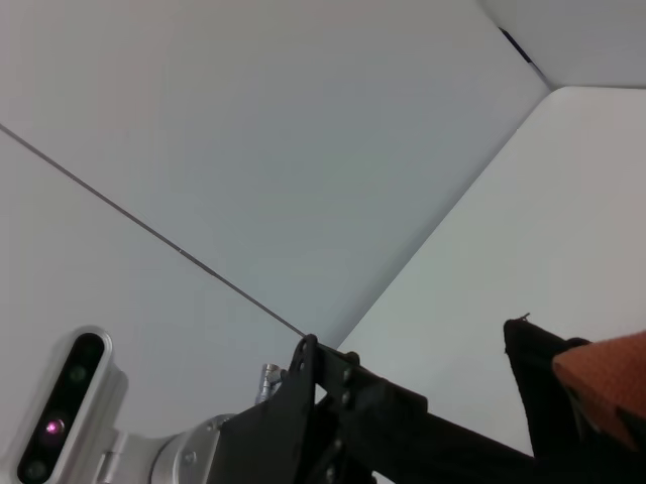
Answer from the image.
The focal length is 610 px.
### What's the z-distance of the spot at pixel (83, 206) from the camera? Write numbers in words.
fifty-seven centimetres

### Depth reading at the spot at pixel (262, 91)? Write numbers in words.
sixty centimetres

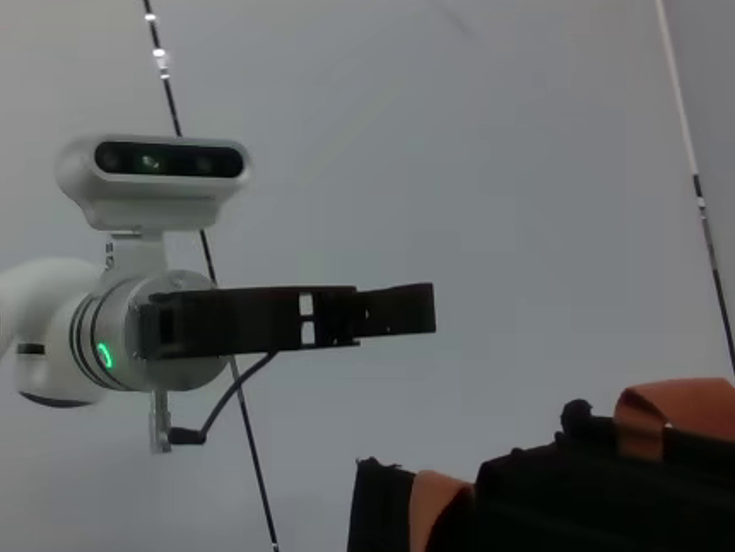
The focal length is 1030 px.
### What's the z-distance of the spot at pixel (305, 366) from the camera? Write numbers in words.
eighty centimetres

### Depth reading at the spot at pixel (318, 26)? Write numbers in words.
seventy-nine centimetres

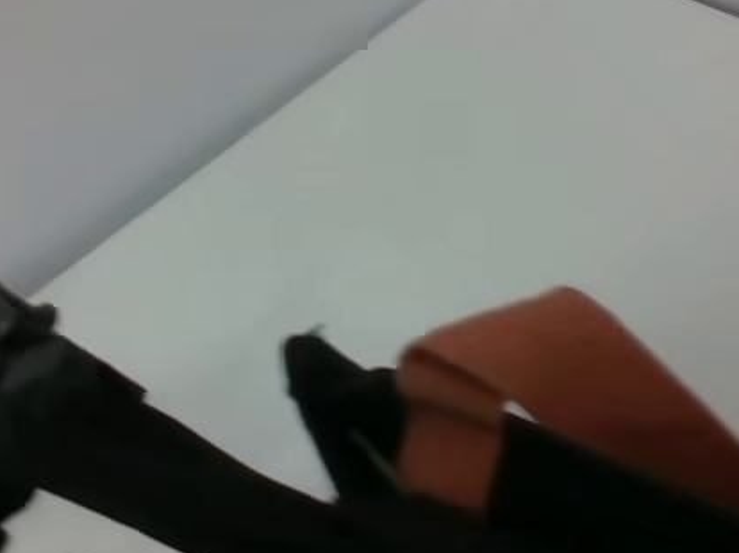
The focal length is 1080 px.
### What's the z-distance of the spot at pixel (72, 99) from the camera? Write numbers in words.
sixty-four centimetres

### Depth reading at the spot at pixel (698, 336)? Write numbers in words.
forty-four centimetres

